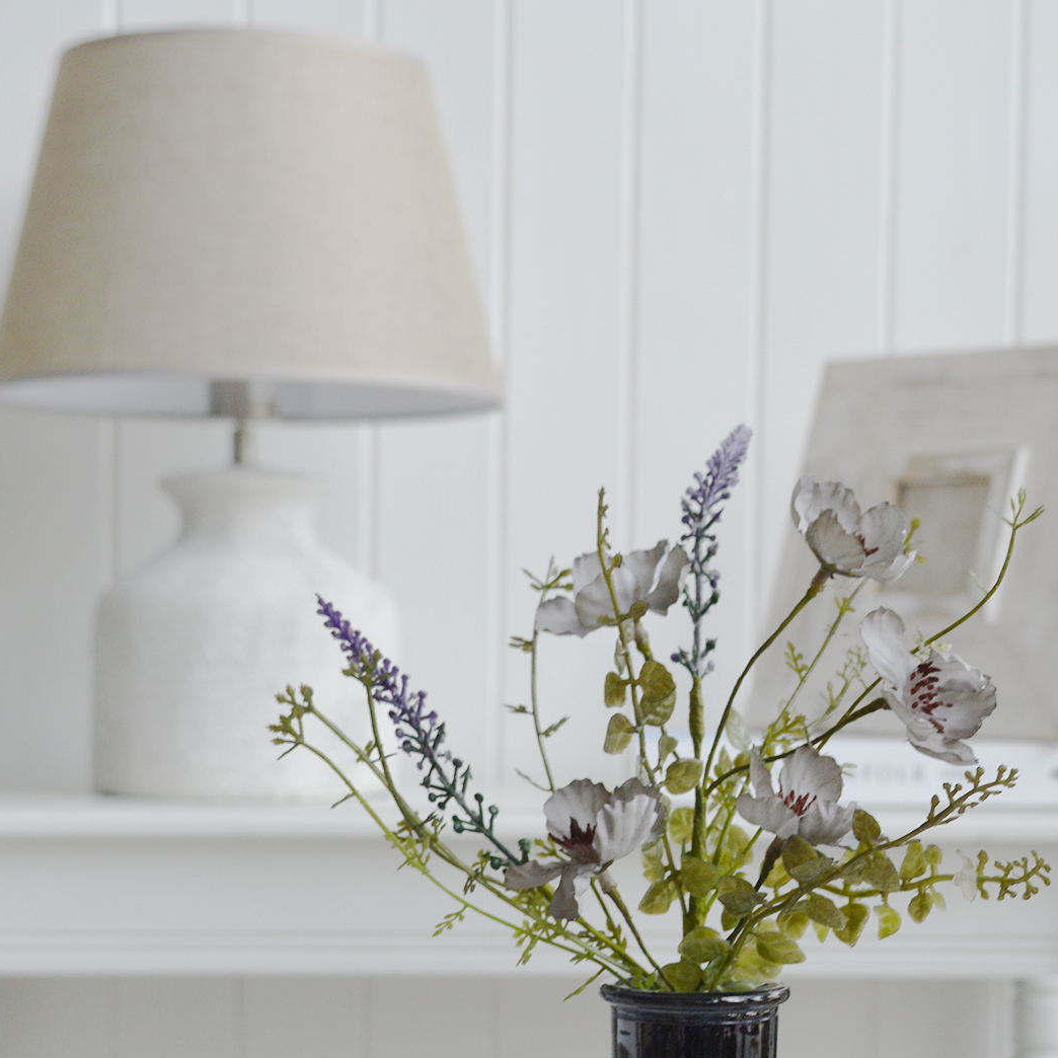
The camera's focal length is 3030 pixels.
(1) Test: the artificial flower arrangement width greater than 36 cm?
(a) No
(b) Yes
Solution: a
